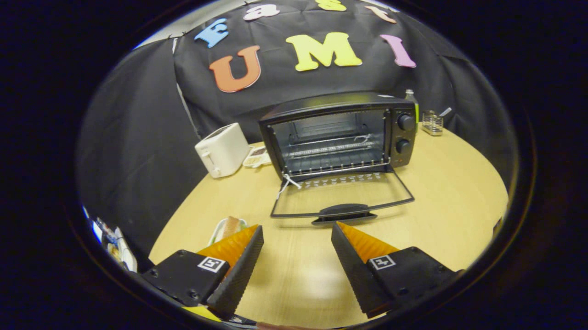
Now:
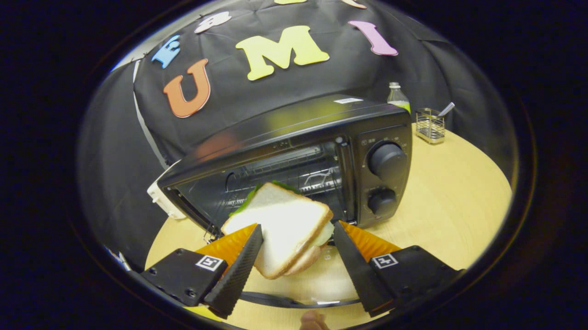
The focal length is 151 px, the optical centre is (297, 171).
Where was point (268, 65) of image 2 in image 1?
[314, 61]
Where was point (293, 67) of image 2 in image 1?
[333, 66]
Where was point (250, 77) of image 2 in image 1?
[297, 68]
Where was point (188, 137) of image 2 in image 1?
[231, 109]
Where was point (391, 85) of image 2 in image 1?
[407, 91]
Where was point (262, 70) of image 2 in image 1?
[308, 65]
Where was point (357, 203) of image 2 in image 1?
[388, 146]
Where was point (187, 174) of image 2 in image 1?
[301, 115]
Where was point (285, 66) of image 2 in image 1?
[327, 64]
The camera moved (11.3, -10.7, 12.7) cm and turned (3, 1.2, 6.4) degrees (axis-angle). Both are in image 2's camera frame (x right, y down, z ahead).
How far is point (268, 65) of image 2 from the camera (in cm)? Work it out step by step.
Same point in image 1: (314, 61)
Lens distortion: too large to triangulate
Estimated depth ≈ 43.0 cm
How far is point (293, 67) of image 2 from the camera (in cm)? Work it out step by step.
Same point in image 1: (333, 66)
Lens distortion: too large to triangulate
Estimated depth ≈ 43.3 cm
